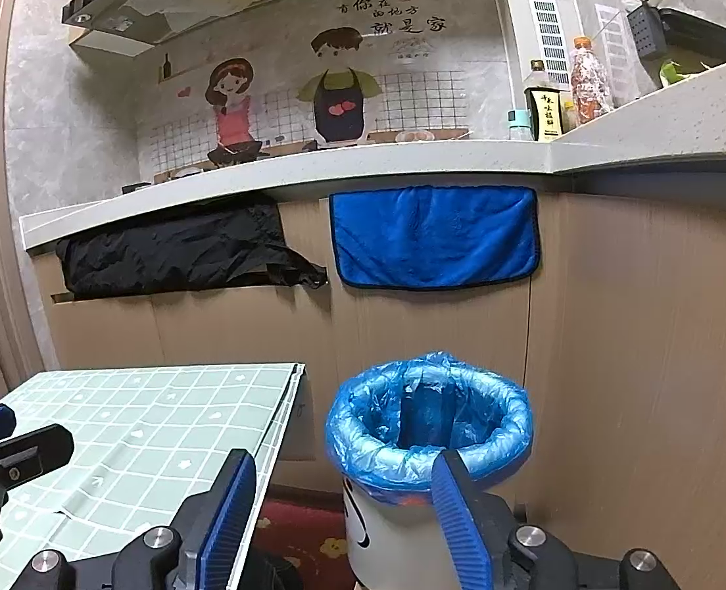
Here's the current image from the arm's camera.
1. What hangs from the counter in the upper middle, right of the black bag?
It is a blue cloth with a dark border, like a towel.
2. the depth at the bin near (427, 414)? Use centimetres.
The camera is 55.0 centimetres from the bin near (427, 414).
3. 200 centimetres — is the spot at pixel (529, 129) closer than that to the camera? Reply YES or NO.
YES
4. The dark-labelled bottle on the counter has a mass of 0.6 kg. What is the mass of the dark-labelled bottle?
0.6 kg
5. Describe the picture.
A gripper points toward kitchen cabinets, with a lined trash can, a table with a green checked cover, hanging cloth and bottles on the counter.
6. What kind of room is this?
It looks like a kitchen with a long countertop and wood-toned cabinets.
